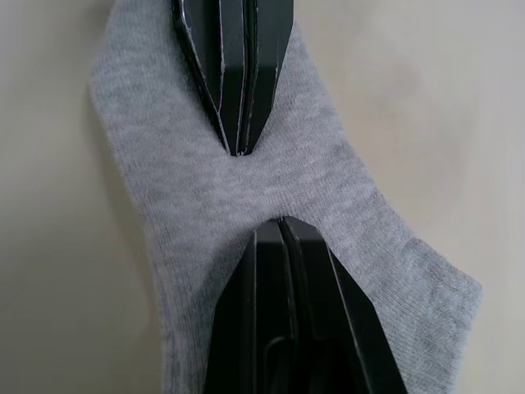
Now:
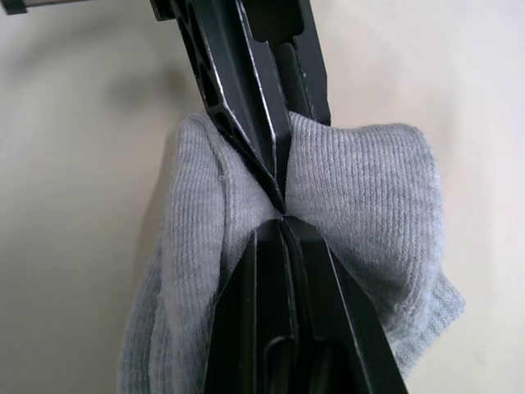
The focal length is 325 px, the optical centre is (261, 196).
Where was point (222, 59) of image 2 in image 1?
moved
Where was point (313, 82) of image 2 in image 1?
moved
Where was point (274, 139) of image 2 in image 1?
moved
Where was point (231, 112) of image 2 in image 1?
moved
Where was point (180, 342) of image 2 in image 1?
moved
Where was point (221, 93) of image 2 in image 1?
moved
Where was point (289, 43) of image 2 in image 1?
moved
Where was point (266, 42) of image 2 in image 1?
moved
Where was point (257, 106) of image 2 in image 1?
moved
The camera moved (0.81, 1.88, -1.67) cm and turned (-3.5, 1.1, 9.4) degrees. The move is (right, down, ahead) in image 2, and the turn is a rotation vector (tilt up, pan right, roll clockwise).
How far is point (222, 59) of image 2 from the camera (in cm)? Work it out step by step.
In image 1: it moved, so can't triangulate
Depth ~ 8.7 cm
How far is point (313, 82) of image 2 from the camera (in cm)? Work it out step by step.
In image 1: it moved, so can't triangulate
Depth ~ 9.8 cm
